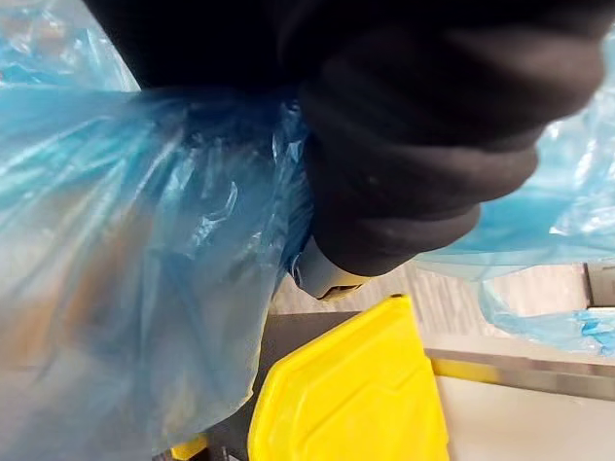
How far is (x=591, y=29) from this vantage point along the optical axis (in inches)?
1.46

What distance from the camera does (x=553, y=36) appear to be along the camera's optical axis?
3.7cm

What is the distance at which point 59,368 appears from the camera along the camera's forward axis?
0.084 m

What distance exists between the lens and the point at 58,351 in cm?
8.4

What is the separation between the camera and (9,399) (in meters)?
0.078

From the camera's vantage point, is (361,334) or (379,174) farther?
(361,334)

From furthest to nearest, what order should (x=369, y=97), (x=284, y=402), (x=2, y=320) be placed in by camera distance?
(x=284, y=402) → (x=2, y=320) → (x=369, y=97)

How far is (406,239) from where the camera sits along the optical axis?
2.81 inches

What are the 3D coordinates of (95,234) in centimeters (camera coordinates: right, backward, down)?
(-6.1, -8.7, 0.1)

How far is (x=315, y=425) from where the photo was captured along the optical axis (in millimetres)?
292

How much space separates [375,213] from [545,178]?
2.48 inches

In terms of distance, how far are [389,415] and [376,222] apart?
0.393 m

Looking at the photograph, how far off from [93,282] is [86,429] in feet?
0.144

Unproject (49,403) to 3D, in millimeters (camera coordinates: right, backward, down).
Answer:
(-73, -82, 49)

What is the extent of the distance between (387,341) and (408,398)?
0.089 meters

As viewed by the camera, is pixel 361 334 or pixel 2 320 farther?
pixel 361 334

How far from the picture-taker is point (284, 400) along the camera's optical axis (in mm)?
279

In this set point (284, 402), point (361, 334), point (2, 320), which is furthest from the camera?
point (361, 334)

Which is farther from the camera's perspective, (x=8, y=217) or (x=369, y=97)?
(x=8, y=217)

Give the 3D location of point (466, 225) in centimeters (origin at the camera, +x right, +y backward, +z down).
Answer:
(3.9, -7.1, -0.1)

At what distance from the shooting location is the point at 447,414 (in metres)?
0.495

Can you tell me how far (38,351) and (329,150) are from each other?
3.77 inches

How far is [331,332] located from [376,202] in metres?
0.322
